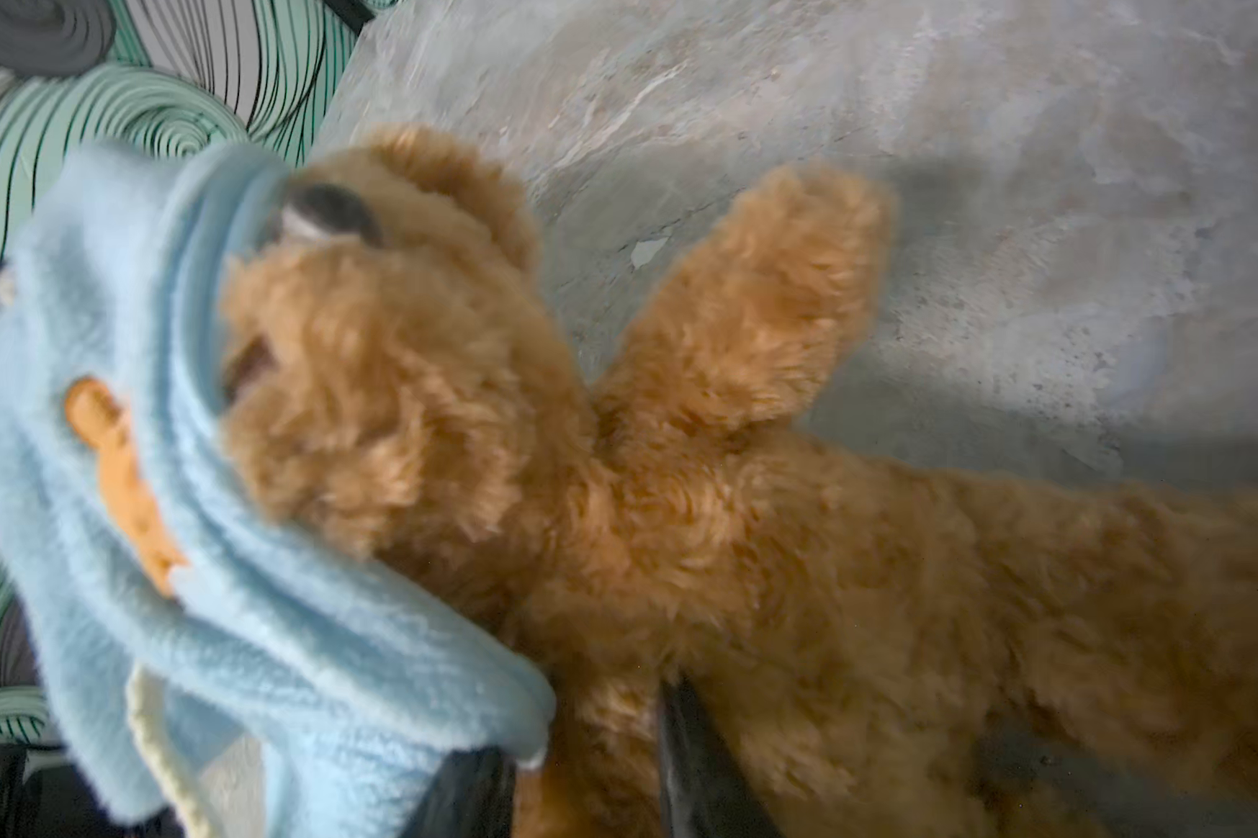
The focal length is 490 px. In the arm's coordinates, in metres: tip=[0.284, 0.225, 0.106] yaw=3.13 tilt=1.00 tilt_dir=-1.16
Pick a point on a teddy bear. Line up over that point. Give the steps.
Teddy bear: at (876, 605)
Going straight down, the gripper lands at: (581, 697)
Offset right in the picture ≈ 0.052 m
Offset up in the picture ≈ 0.016 m
Picture right, in the arm's axes = (cos(yaw), sin(yaw)) = (cos(3.13), sin(3.13)) = (-1.000, 0.012)
Picture up, in the arm's axes = (-sin(yaw), cos(yaw)) = (-0.012, -1.000)
Move = offset right · picture right + offset up · picture up = 0.052 · (-1.000, 0.012) + 0.016 · (-0.012, -1.000) = (-0.052, -0.015) m
New position = tip + move = (0.284, 0.225) + (-0.052, -0.015) = (0.232, 0.210) m
Length of the move = √((-0.052)² + (-0.015)²) = 0.054 m
Lined up before the move (within 0.02 m)? 0.054 ≥ 0.02, so no
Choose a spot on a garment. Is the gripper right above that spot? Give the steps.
Garment: at (300, 647)
Going straight down, the gripper lands at: (581, 697)
Offset right in the picture ≈ -0.022 m
Offset up in the picture ≈ 0.008 m
Picture right, in the arm's axes = (cos(yaw), sin(yaw)) = (cos(3.13), sin(3.13)) = (-1.000, 0.012)
Picture up, in the arm's axes = (-sin(yaw), cos(yaw)) = (-0.012, -1.000)
Move = offset right · picture right + offset up · picture up = -0.022 · (-1.000, 0.012) + 0.008 · (-0.012, -1.000) = (0.022, -0.008) m
New position = tip + move = (0.284, 0.225) + (0.022, -0.008) = (0.306, 0.217) m
Length of the move = √(0.022² + (-0.008)²) = 0.023 m
Lined up (within 0.02 m)? 0.023 ≥ 0.02, so no
